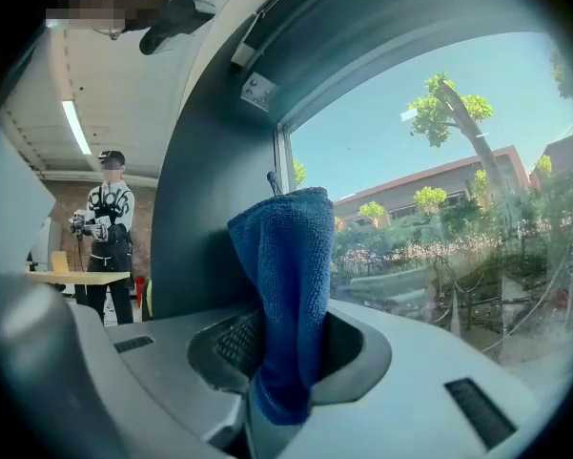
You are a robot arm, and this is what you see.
camera depth of the cloth at (288, 275) - 3.0 in
spatial distance the surface at (271, 220) to the cloth at (288, 275) - 1.3 in
spatial distance the surface at (269, 153) to the surface at (314, 302) - 6.6 in
camera depth of the surface at (269, 153) - 6.5 in
3D dist the surface at (294, 175) to the surface at (266, 291) - 5.9 in
